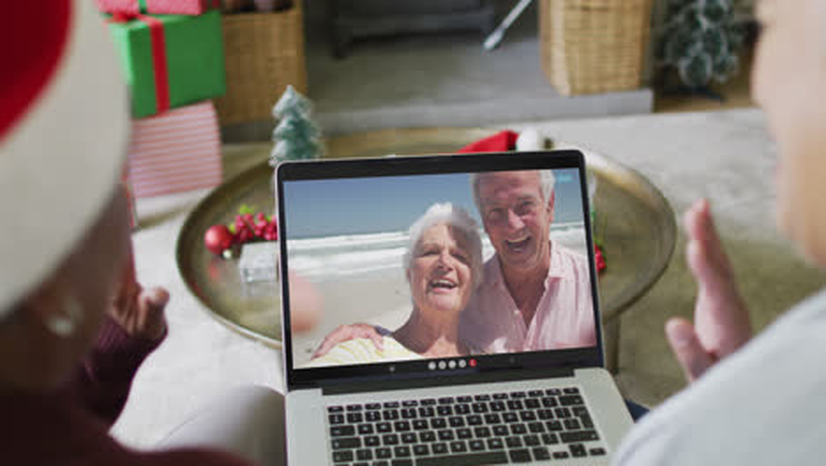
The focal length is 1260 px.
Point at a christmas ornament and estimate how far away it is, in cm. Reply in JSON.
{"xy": [295, 129], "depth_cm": 225.4}
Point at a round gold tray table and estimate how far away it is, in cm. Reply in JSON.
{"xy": [258, 302], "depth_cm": 200.1}
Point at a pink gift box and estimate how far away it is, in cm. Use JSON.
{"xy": [175, 152], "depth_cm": 284.1}
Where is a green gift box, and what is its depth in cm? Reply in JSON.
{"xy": [170, 59], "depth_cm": 274.9}
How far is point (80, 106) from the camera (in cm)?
113.4
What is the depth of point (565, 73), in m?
3.202
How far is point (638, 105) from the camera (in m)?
3.226
